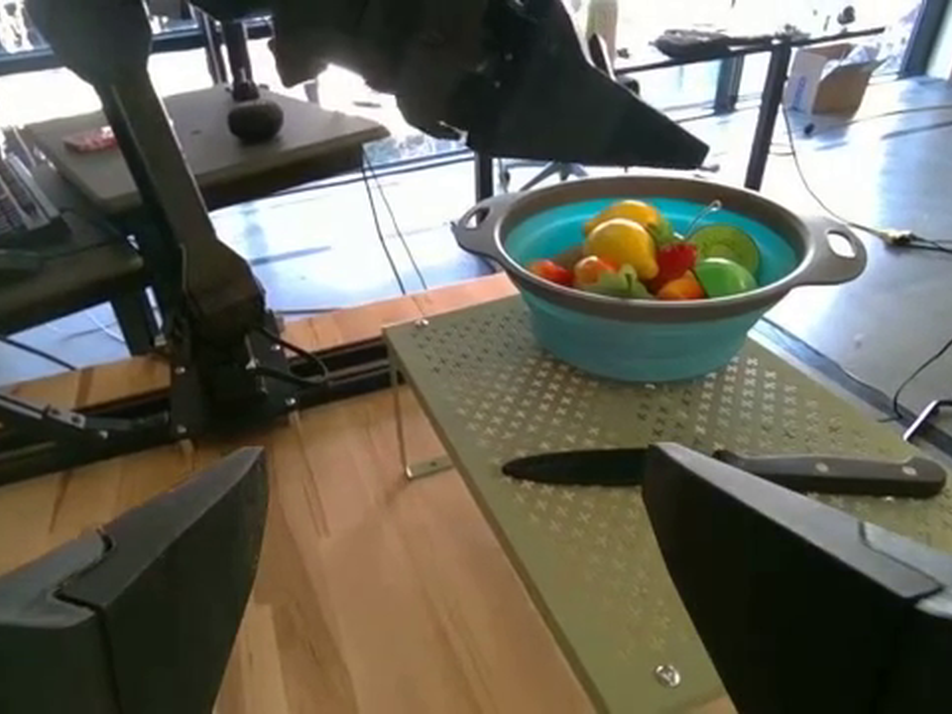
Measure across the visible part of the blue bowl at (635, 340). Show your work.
Physical size ≈ 18.1 cm
Opposite edges: (514, 279), (851, 279)
Size in the image = 851 - 514 = 337 px
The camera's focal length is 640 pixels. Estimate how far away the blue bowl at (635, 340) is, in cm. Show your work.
Depth = focal length · physical size / size in the image = 640 · 18.1 / 337 = 34.4 cm
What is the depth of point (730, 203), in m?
0.450
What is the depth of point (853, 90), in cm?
367.1
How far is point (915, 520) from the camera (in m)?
0.307
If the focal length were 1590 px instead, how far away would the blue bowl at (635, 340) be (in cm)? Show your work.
Depth = focal length · physical size / size in the image = 1590 · 18.1 / 337 = 85.4 cm
